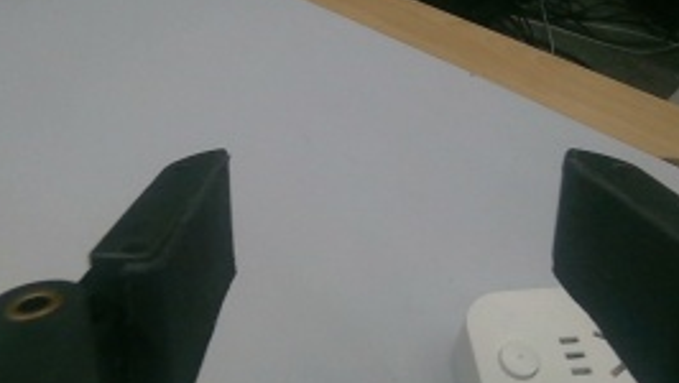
Operator: How far off is point x=164, y=131 from point x=213, y=21? (in cm) Just the number.
Robot: 14.3
Operator: Camera-wise, point x=537, y=126 or point x=287, y=312, which is closer?
Robot: point x=287, y=312
Operator: How far is point x=537, y=126 away from point x=287, y=312? (in cm) Just the number.
Robot: 20.4
Operator: What depth would a depth sensor at the camera report for point x=422, y=131? (in cm) Just the number.
Robot: 35.2
Operator: Give me the range from the camera to point x=164, y=131. (in cm) Just the number.
Robot: 34.9
Operator: Taking depth into account, what's the distance between point x=422, y=131 and point x=299, y=21? (in cm) Just the number.
Robot: 16.5
Operator: Does point x=299, y=21 sit beyond the 98 centimetres mark from the camera?
Robot: no
